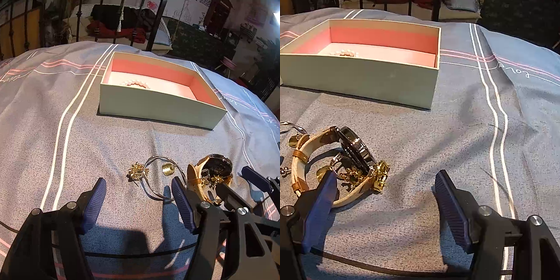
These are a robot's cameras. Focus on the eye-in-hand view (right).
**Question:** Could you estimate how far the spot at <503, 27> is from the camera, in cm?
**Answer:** 194 centimeters

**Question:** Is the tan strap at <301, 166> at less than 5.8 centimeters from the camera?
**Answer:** no

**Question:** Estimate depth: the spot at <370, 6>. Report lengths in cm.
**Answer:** 104 centimeters

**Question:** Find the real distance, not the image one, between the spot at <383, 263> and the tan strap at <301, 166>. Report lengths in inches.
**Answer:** 3 inches

